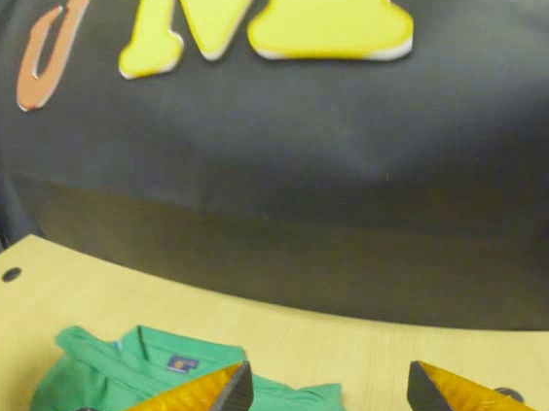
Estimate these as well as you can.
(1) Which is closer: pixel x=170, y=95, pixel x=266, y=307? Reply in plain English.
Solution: Closer: pixel x=170, y=95
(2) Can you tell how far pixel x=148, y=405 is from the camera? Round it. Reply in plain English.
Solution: Pixel x=148, y=405 sits about 3in away.
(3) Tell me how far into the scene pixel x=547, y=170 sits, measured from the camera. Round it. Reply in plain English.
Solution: Somewhere near 7in.
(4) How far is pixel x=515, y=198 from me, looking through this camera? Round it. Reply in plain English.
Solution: Looks like 8in.
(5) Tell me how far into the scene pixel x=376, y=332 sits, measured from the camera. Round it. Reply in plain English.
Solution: Around 13in.
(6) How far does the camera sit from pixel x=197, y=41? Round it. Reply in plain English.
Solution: 11in or so.
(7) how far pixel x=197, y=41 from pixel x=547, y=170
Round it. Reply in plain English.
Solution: Straight line: 14in.
